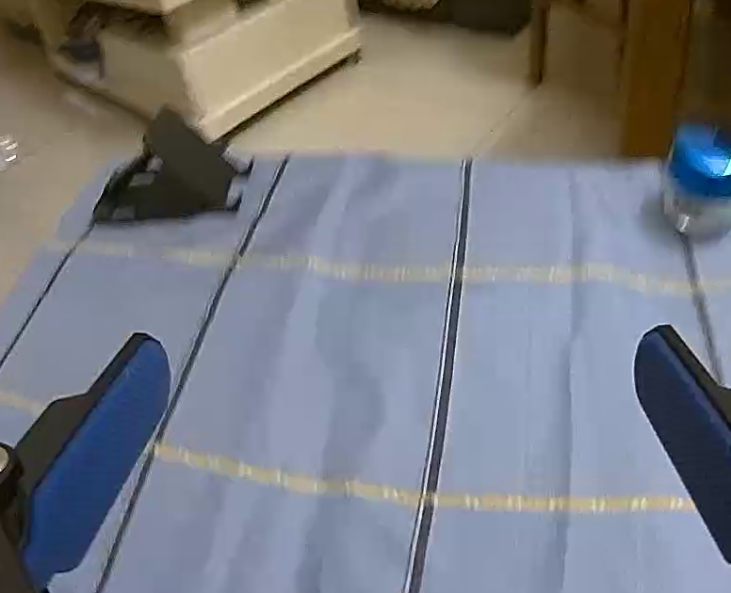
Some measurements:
Query: Estimate depth: the tablecloth near column 395, row 365. Use millimetres. Answer in a sentence.
Result: From the viewpoint of this photo, the tablecloth near column 395, row 365 is 343mm away.
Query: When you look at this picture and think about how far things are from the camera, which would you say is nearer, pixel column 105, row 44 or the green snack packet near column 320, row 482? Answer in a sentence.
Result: No green snack packet in view, so I can't say.
